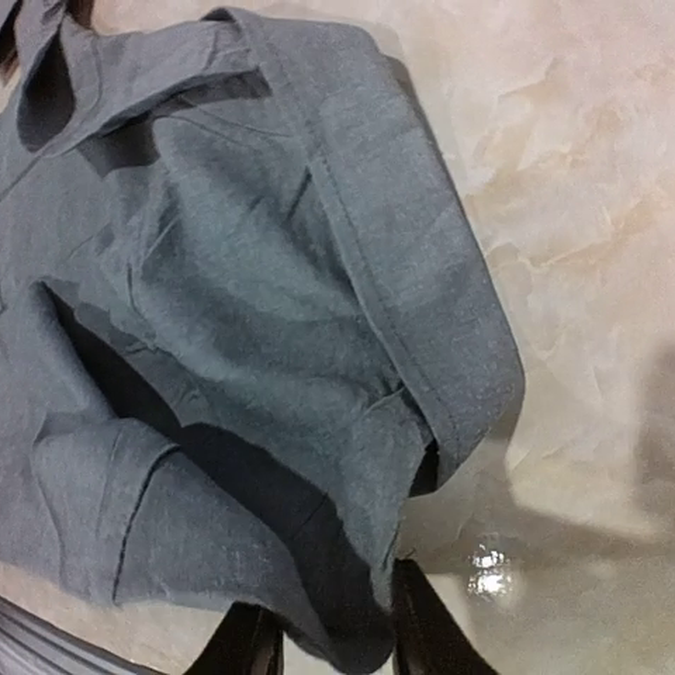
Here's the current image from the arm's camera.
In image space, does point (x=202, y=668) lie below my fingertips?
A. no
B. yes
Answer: B. yes
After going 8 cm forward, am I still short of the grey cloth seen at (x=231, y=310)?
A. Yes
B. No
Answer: A. Yes
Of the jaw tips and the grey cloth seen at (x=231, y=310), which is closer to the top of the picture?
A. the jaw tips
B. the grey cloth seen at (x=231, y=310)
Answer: B. the grey cloth seen at (x=231, y=310)
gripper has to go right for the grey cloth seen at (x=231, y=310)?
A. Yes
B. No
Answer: B. No
